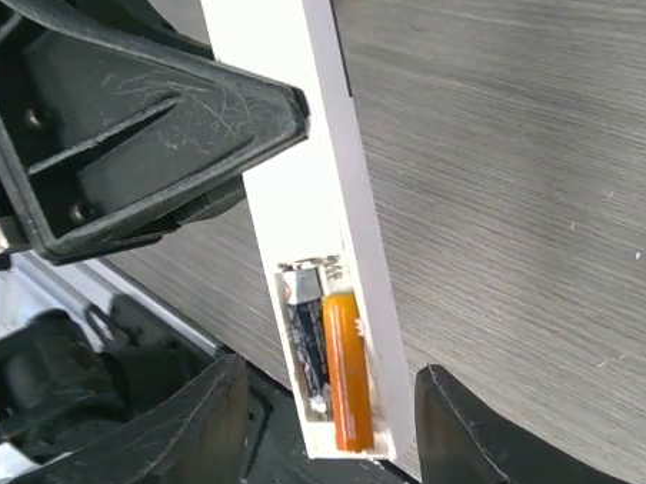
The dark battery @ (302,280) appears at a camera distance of seventeen centimetres.
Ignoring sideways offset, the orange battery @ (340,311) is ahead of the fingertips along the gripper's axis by two centimetres.
